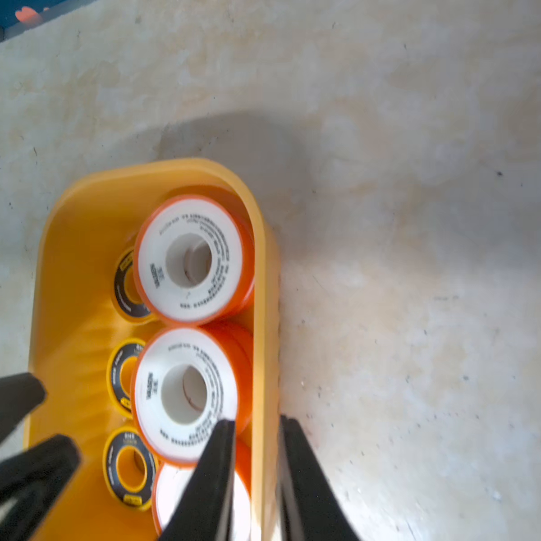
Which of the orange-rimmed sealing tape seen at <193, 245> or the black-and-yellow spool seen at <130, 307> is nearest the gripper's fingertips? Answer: the orange-rimmed sealing tape
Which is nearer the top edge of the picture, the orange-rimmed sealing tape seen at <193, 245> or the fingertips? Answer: the orange-rimmed sealing tape seen at <193, 245>
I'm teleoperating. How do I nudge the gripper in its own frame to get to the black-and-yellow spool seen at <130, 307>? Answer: 8.8 cm to the left, then 4.2 cm down, then 12.9 cm forward
